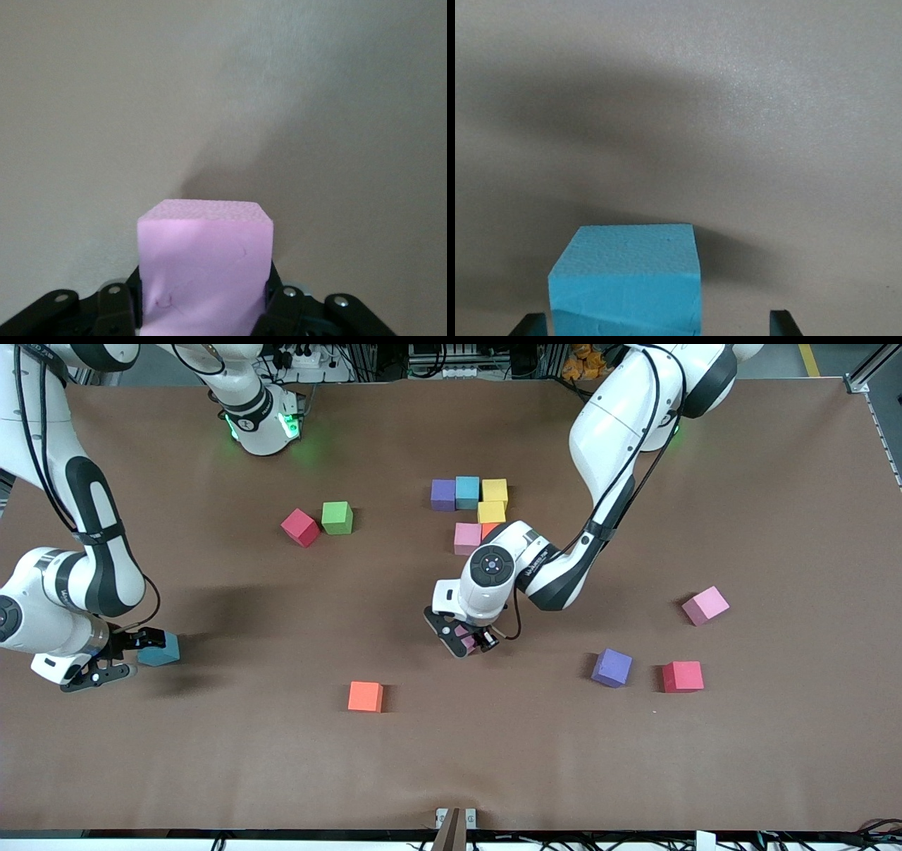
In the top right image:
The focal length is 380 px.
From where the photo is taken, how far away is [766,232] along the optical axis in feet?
0.662

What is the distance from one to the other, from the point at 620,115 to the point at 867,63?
124 millimetres

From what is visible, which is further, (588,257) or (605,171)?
(605,171)

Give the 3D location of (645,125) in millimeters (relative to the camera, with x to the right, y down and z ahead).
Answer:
(-16, -21, 189)

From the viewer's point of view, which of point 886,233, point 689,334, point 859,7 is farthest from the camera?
point 886,233

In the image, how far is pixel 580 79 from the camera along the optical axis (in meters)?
0.184

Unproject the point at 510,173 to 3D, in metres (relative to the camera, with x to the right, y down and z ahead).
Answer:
(-0.085, 0.003, 0.192)

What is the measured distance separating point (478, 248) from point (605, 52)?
122 mm

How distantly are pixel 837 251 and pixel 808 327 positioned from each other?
4.9cm

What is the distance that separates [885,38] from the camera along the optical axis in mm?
183

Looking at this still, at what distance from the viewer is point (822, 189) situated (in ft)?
0.648

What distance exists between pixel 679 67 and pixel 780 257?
0.113 metres

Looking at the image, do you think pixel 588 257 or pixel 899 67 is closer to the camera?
pixel 588 257

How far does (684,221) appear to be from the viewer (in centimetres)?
19.9

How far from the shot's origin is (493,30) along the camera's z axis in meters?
0.179

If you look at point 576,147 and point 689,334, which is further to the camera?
point 576,147

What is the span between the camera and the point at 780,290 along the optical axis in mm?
209

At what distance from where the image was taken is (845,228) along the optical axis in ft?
0.662

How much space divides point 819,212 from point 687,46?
109 mm

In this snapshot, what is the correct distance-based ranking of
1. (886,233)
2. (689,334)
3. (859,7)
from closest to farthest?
(689,334) < (859,7) < (886,233)

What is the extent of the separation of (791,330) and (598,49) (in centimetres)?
14.6

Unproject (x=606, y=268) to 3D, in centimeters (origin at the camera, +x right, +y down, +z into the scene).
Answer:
(-2.8, 4.0, 14.9)

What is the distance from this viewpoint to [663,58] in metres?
0.183
